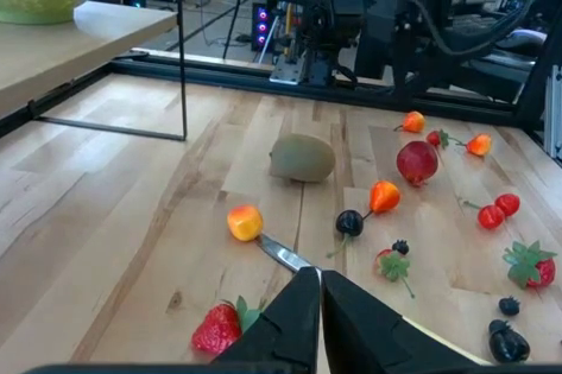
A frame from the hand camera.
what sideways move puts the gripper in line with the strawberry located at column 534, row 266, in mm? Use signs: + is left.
-199
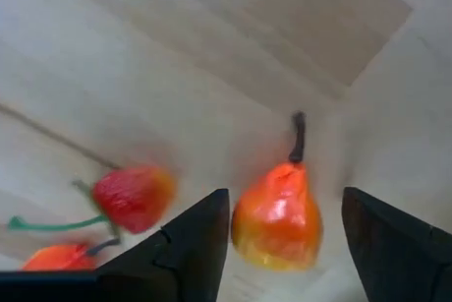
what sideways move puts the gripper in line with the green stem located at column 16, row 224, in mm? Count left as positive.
118
